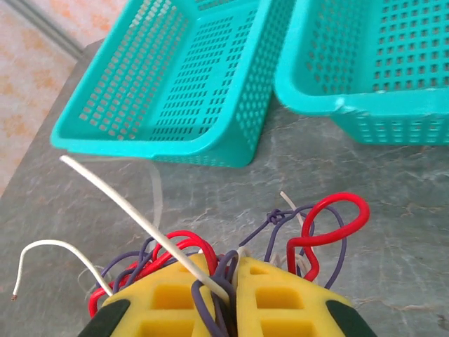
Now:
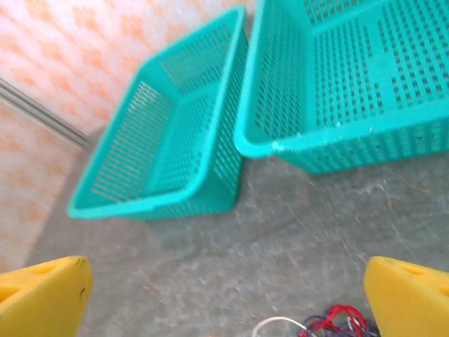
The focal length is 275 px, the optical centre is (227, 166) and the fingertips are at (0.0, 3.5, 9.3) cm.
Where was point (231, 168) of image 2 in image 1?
[255, 117]
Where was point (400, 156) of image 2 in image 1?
out of view
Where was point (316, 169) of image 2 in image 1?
[368, 138]
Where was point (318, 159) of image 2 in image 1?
[380, 127]
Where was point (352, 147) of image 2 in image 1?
[440, 122]
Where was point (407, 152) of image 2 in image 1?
out of view
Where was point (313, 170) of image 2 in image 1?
[364, 139]
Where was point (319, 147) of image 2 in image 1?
[413, 117]
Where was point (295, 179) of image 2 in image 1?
[332, 144]
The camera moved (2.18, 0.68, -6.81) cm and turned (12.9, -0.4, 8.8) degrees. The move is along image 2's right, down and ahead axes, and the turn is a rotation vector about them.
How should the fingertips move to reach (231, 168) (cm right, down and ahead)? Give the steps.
Same point in image 1: (255, 117)
Lens distortion: small
With the camera's turn undone = (255, 117) rotated by (-12.9, 0.4, -8.8) degrees = (253, 175)
Shift in x = 253 - 231 = 22 px
Pixels from centre = 253 - 227 = 26 px
Depth = (focal length · move right - pixels from centre · move ahead) / shift = (275 · 2.18 - 26 · (-6.81)) / 22 = (599.5 - (-177.06)) / 22 = 776.56 / 22 = 35.3 cm
Right of the camera = (x - centre x) · depth / focal length = (231 - 227) · 35.3 / 275 = 0.5 cm
Down from the camera = (y - centre y) · depth / focal length = (168 - 166) · 35.3 / 275 = 0.3 cm
From the fingertips = (right, down, depth) - fingertips = (0.5, 0.3, 35.3) - (0.0, 3.5, 9.3) = (0.5, -3.2, 26.0) cm
Would closing now pinch that exact spot? no
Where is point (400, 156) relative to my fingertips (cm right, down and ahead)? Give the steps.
Same point in image 1: out of view, so can't triangulate
Estimated depth ≈ 25.6 cm
Right of the camera ≈ 16.3 cm
Down from the camera ≈ -0.9 cm
From the fingertips = (right, down, depth) - fingertips = (16.3, -0.9, 25.6) - (0.0, 3.5, 9.3) = (16.3, -4.4, 16.3) cm
Would closing now pinch that exact spot? no
